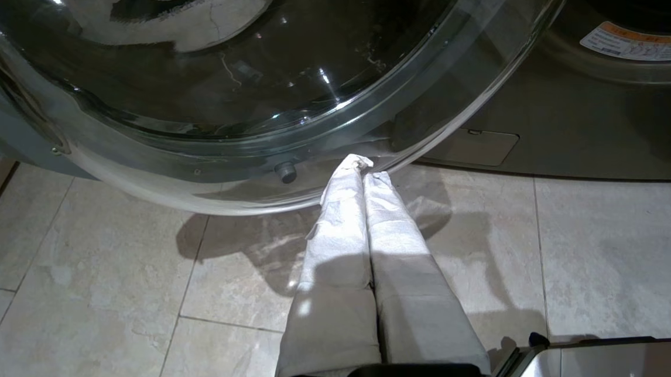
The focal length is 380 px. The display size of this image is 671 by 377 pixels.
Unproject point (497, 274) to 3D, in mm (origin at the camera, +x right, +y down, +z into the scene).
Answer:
(311, 165, 731)

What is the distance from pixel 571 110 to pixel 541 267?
11.74 inches

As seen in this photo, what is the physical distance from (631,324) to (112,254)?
3.274 feet

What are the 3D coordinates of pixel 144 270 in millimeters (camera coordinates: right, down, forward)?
(-385, 164, 749)

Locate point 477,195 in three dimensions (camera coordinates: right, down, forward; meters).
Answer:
(0.298, 0.016, 0.809)

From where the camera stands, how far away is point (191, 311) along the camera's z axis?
70.8 centimetres

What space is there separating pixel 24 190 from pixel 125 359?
0.48 metres

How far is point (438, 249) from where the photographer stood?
0.76 metres

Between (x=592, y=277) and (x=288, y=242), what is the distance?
0.59 m

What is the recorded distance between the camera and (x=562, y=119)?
0.65 meters

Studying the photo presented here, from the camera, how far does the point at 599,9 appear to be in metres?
0.52

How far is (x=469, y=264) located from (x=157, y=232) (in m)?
0.64

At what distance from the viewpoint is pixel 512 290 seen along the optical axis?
71.5 cm

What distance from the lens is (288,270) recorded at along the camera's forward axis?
74.3 cm

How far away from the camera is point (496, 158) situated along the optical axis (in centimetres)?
77.0

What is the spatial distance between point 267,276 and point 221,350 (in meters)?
0.16

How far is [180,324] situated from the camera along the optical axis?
0.70m

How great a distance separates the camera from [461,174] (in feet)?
2.74
